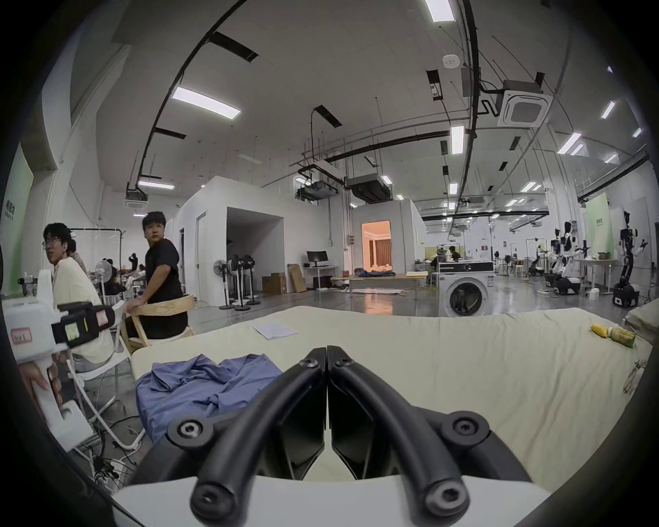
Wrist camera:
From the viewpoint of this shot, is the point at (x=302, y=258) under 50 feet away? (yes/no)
Yes.

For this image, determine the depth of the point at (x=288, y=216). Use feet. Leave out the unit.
19.7

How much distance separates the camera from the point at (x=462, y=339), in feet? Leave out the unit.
2.1

